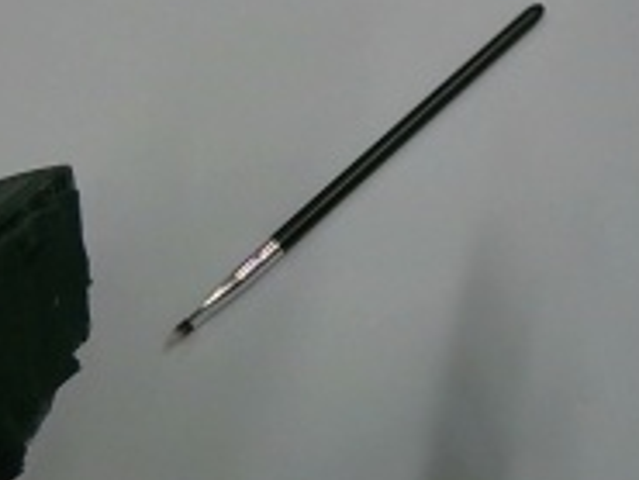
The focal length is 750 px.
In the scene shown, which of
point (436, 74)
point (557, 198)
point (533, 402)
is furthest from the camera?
point (436, 74)

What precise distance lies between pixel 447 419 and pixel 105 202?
4.46 inches

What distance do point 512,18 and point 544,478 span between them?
0.461 ft

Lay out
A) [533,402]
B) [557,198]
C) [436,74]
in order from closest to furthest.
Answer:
1. [533,402]
2. [557,198]
3. [436,74]

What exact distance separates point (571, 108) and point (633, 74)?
0.024m

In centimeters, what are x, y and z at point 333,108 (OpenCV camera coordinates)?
(0.5, -4.0, 22.8)

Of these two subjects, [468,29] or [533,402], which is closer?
[533,402]

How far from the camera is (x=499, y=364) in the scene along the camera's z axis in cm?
19.2

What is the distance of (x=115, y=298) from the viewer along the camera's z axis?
20.8 centimetres

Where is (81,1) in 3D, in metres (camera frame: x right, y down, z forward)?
(-0.080, -0.081, 0.253)

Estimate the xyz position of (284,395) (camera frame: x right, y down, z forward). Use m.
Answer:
(-0.008, 0.039, 0.194)

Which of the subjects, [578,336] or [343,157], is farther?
[343,157]

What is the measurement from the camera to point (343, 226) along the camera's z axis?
21.2cm

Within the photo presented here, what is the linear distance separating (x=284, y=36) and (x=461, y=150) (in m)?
0.070

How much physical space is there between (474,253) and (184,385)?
84 millimetres

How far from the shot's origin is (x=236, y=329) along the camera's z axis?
0.202m

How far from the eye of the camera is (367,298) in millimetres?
202

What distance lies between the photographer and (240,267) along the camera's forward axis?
0.209m

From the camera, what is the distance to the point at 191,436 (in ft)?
0.628

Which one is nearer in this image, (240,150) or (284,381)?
(284,381)

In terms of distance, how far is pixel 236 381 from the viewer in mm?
196

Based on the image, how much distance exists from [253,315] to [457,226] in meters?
0.061

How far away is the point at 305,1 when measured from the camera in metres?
0.246
